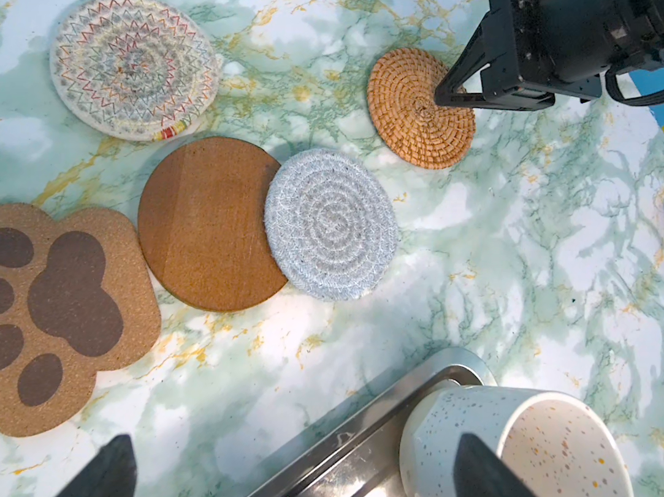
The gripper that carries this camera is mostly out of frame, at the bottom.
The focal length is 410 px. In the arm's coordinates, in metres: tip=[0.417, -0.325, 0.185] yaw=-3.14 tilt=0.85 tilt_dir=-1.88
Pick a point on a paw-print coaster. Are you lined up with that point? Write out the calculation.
Paw-print coaster: at (35, 317)
Spot straight below the gripper: (193, 406)
Gap right in the image: about -0.089 m
Gap up in the image: about 0.044 m
Image right, in the arm's axes = (cos(yaw), sin(yaw)) = (cos(-3.14), sin(-3.14)) = (-1.000, -0.002)
Image up, in the arm's axes = (-sin(yaw), cos(yaw)) = (0.002, -1.000)
Move = gap right * image right + gap up * image up = -0.089 * (-1.000, -0.002) + 0.044 * (0.002, -1.000) = (0.089, -0.044) m
New position = tip + move = (0.417, -0.325) + (0.089, -0.044) = (0.506, -0.369) m
Length of the move = sqrt(0.089^2 + (-0.044)^2) = 0.099 m
Lined up (within 0.02 m)? 0.099 >= 0.02, so no
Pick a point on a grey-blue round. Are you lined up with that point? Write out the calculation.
Grey-blue round: at (333, 223)
Spot straight below the gripper: (193, 406)
Gap right in the image: about 0.087 m
Gap up in the image: about 0.112 m
Image right, in the arm's axes = (cos(yaw), sin(yaw)) = (cos(-3.14), sin(-3.14)) = (-1.000, -0.002)
Image up, in the arm's axes = (-sin(yaw), cos(yaw)) = (0.002, -1.000)
Move = gap right * image right + gap up * image up = 0.087 * (-1.000, -0.002) + 0.112 * (0.002, -1.000) = (-0.087, -0.112) m
New position = tip + move = (0.417, -0.325) + (-0.087, -0.112) = (0.330, -0.437) m
Length of the move = sqrt((-0.087)^2 + (-0.112)^2) = 0.142 m
Lined up (within 0.02 m)? 0.142 >= 0.02, so no
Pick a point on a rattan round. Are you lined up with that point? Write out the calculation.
Rattan round: at (412, 125)
Spot straight below the gripper: (193, 406)
Gap right in the image: about 0.164 m
Gap up in the image: about 0.202 m
Image right, in the arm's axes = (cos(yaw), sin(yaw)) = (cos(-3.14), sin(-3.14)) = (-1.000, -0.002)
Image up, in the arm's axes = (-sin(yaw), cos(yaw)) = (0.002, -1.000)
Move = gap right * image right + gap up * image up = 0.164 * (-1.000, -0.002) + 0.202 * (0.002, -1.000) = (-0.164, -0.202) m
New position = tip + move = (0.417, -0.325) + (-0.164, -0.202) = (0.253, -0.527) m
Length of the move = sqrt((-0.164)^2 + (-0.202)^2) = 0.260 m
Lined up (within 0.02 m)? 0.260 >= 0.02, so no
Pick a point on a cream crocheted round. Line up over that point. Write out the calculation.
Cream crocheted round: at (133, 63)
Spot straight below the gripper: (193, 406)
Gap right in the image: about -0.056 m
Gap up in the image: about 0.205 m
Image right, in the arm's axes = (cos(yaw), sin(yaw)) = (cos(-3.14), sin(-3.14)) = (-1.000, -0.002)
Image up, in the arm's axes = (-sin(yaw), cos(yaw)) = (0.002, -1.000)
Move = gap right * image right + gap up * image up = -0.056 * (-1.000, -0.002) + 0.205 * (0.002, -1.000) = (0.056, -0.205) m
New position = tip + move = (0.417, -0.325) + (0.056, -0.205) = (0.473, -0.530) m
Length of the move = sqrt(0.056^2 + (-0.205)^2) = 0.213 m
Lined up before moving (within 0.02 m)? 0.213 >= 0.02, so no
